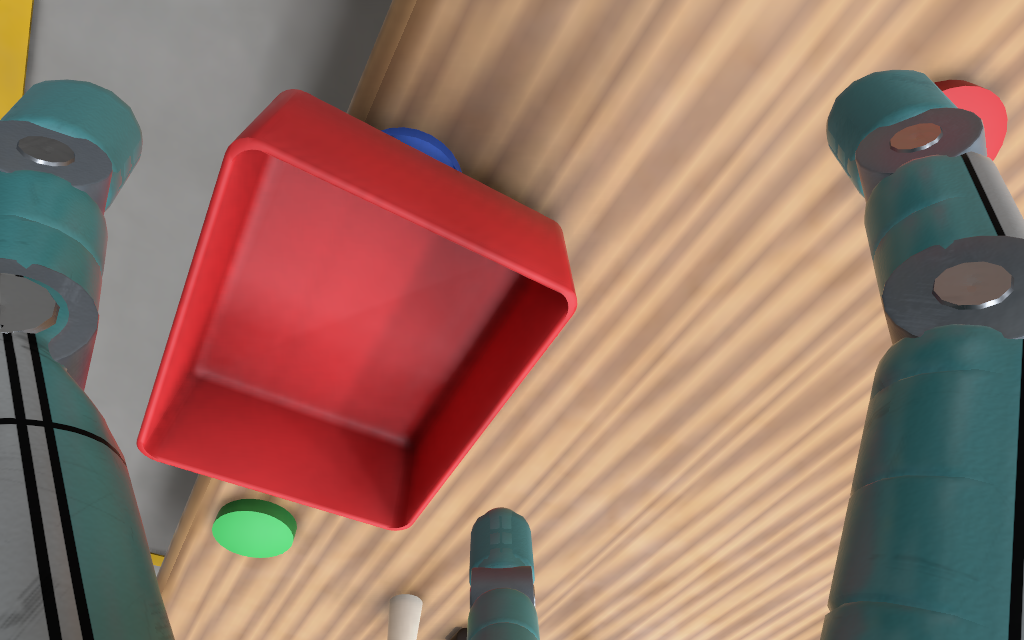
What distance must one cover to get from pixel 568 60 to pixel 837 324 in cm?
17.2

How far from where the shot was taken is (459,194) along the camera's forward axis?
7.78 inches

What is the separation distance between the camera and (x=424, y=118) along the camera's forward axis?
0.705 feet

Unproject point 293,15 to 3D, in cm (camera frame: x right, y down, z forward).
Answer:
(-31.6, -44.0, 87.6)

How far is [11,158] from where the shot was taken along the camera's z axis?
83mm

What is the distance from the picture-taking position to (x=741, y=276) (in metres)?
0.258

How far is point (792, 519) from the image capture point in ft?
1.184

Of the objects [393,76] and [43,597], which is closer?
[43,597]

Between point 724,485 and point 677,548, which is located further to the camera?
point 677,548

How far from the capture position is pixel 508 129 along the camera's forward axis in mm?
218

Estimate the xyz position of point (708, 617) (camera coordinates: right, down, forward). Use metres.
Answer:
(0.138, 0.209, 0.425)

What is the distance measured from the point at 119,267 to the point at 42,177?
122.2 centimetres

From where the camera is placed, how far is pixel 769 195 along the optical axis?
0.237 meters

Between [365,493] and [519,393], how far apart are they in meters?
0.084

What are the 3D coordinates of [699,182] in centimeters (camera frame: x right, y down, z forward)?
(7.2, -5.3, 23.2)

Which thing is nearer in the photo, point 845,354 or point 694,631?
point 845,354

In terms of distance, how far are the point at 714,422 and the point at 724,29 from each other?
188 mm

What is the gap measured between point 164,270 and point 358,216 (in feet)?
3.511

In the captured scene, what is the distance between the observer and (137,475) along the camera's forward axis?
4.734ft

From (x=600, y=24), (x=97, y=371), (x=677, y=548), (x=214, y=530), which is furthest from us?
(x=97, y=371)

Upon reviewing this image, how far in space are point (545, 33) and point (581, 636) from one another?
15.78 inches

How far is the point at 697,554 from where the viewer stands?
37.9cm

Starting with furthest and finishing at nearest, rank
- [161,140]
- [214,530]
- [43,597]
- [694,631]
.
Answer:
[161,140], [694,631], [214,530], [43,597]
